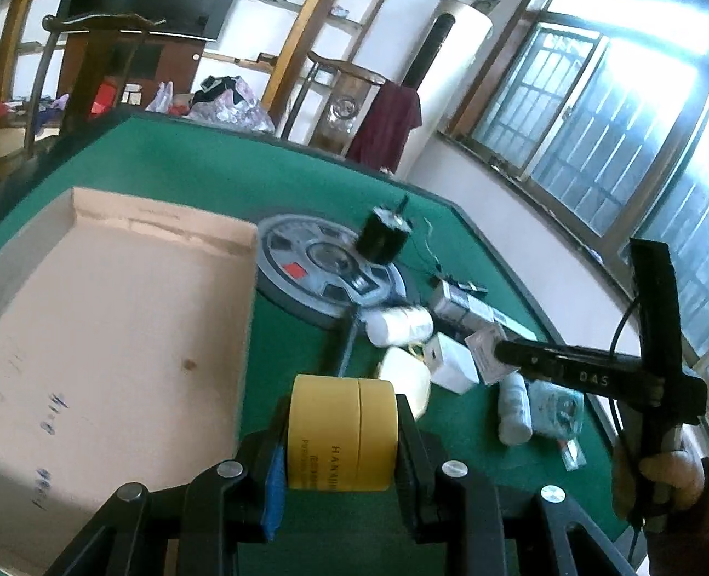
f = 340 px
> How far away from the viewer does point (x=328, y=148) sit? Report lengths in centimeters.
128.1
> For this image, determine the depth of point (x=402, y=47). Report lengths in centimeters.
176.3
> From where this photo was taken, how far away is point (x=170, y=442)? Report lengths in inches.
6.0
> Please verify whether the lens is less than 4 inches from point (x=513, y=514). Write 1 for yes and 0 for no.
1
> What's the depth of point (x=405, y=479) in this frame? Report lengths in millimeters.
77
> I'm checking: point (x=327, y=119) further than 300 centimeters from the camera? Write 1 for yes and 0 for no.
0
